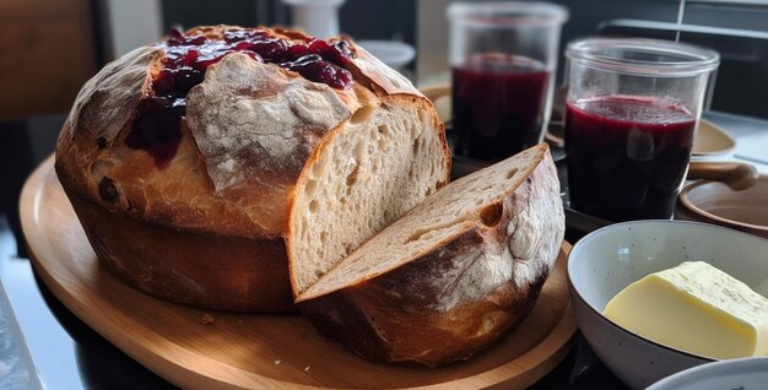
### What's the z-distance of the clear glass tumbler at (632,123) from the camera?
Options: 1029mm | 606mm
606mm

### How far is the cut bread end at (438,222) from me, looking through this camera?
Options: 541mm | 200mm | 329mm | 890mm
541mm

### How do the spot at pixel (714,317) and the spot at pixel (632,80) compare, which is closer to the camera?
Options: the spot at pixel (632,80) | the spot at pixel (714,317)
the spot at pixel (714,317)

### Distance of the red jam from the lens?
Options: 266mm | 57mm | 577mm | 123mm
577mm

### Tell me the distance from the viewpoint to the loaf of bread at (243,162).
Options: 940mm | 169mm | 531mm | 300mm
531mm

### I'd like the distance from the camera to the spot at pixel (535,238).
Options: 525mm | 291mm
525mm

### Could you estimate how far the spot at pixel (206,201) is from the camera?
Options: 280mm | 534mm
534mm

